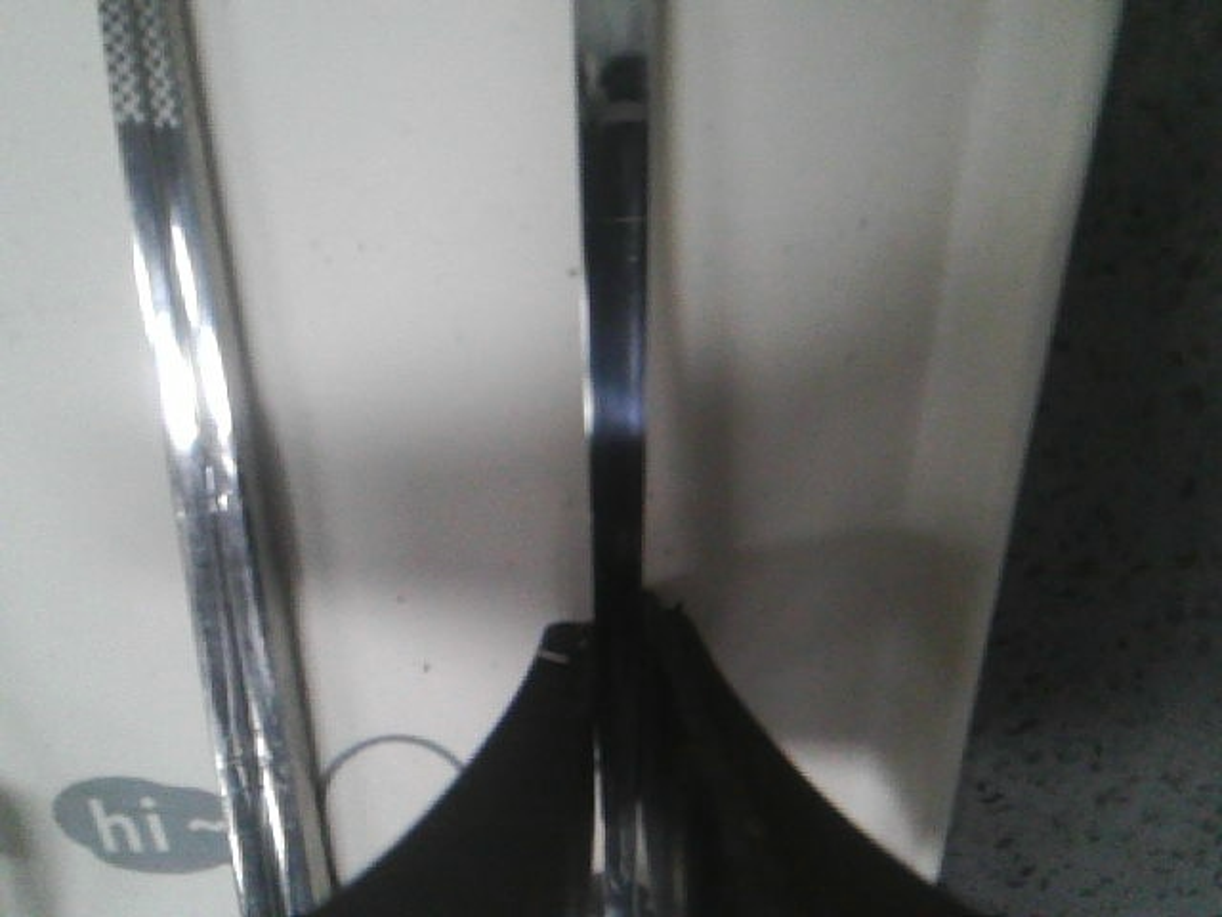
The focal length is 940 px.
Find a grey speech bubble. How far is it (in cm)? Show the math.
Location: (140, 828)
Opposite edges: (53, 811), (227, 838)
Span in the image = √((227 − 53)² + (838 − 811)²) = 176 px
Actual span ≈ 2.8 cm
Distance from the camera = focal length × actual span / span in the image = 940 × 2.8 / 176 = 15.0 cm
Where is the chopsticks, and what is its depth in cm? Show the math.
Location: (201, 497)
Opposite edges: (168, 463), (255, 448)
Span in the image = √((255 − 168)² + (463 − 448)²) = 88 px
Actual span ≈ 1.2 cm
Distance from the camera = focal length × actual span / span in the image = 940 × 1.2 / 88 = 12.8 cm
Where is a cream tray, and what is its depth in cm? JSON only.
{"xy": [422, 287], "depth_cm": 11.4}
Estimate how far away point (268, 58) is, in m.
0.107
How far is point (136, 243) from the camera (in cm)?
11.4
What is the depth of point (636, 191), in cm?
10.6
